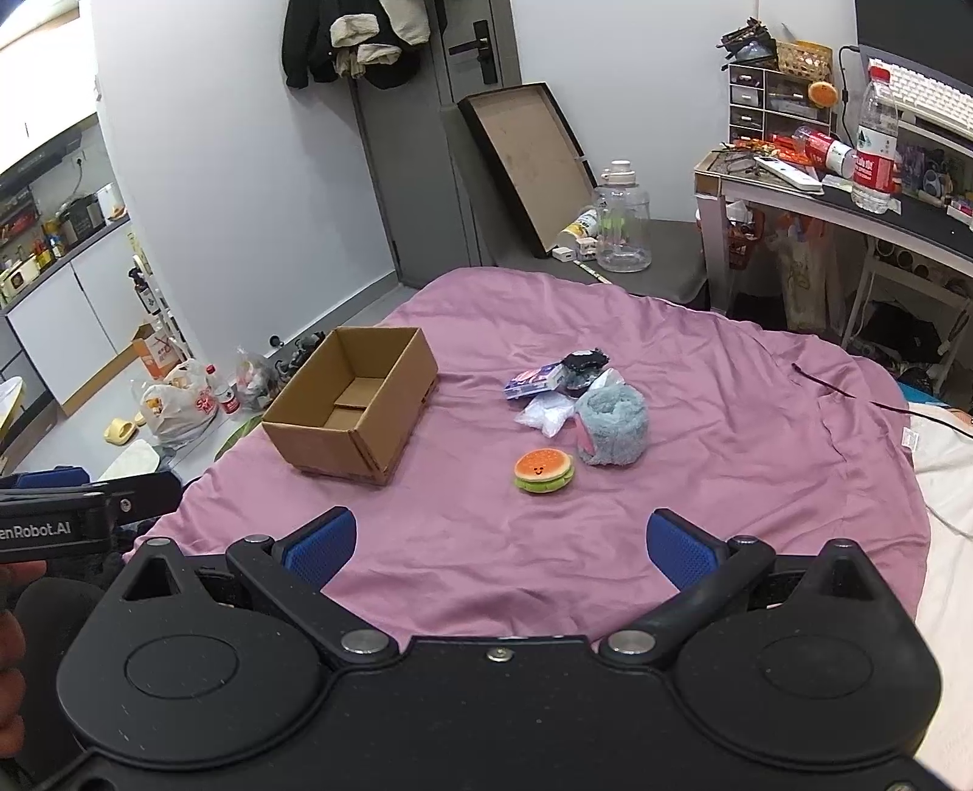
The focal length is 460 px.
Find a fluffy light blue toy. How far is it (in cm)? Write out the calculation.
Location: (613, 413)
Opposite edges: (609, 385), (615, 464)
Span in the image = sqrt((615 - 609)**2 + (464 - 385)**2) = 79 px
True span ~ 8.8 cm
Distance = focal length * true span / span in the image = 460 * 8.8 / 79 = 51.2 cm
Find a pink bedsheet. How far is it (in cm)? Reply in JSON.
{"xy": [754, 449], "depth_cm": 46.7}
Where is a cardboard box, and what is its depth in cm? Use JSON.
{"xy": [363, 361], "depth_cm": 66.6}
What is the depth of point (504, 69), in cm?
105.8
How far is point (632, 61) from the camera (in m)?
0.86
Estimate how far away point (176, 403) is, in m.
1.30
